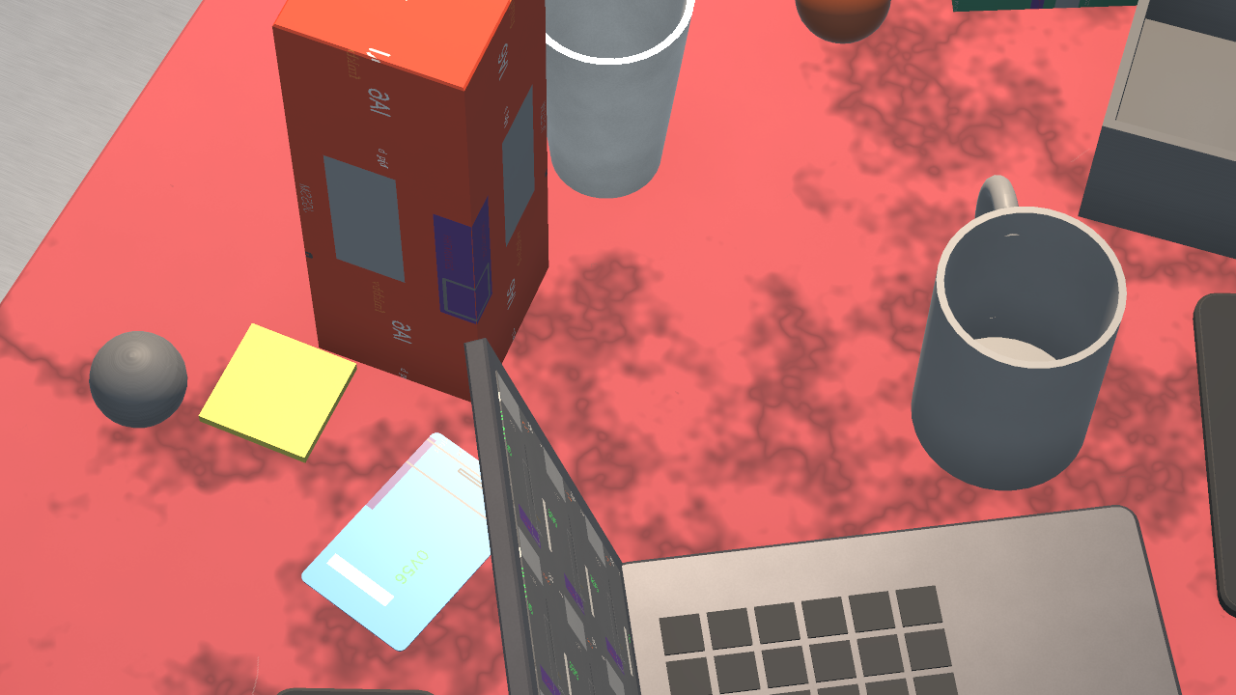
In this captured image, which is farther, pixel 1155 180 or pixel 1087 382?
pixel 1155 180

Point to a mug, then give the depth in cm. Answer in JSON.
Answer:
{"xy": [1018, 312], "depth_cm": 124.1}

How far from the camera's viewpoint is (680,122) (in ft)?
4.326

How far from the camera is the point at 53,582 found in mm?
1202

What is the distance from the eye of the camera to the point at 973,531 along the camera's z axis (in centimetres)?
120.6

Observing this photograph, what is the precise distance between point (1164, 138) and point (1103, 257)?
87mm

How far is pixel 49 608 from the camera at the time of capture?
119.6 centimetres

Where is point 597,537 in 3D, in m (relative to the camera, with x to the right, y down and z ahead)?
(-0.008, 0.073, 1.152)

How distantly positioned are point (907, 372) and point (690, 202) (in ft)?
0.403

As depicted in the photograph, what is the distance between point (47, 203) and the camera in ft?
7.670

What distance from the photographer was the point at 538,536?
1.036m

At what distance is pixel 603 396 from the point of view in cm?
124.8

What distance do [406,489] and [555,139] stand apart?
0.165 m

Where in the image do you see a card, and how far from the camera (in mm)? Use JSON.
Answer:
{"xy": [408, 545], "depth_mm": 1211}

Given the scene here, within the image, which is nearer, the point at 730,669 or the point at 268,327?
the point at 730,669

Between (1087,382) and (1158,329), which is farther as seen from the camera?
(1158,329)

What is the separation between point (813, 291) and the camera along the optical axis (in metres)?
1.275

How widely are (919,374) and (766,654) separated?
0.133 metres

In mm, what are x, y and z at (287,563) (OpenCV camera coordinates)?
(-133, 87, 1208)
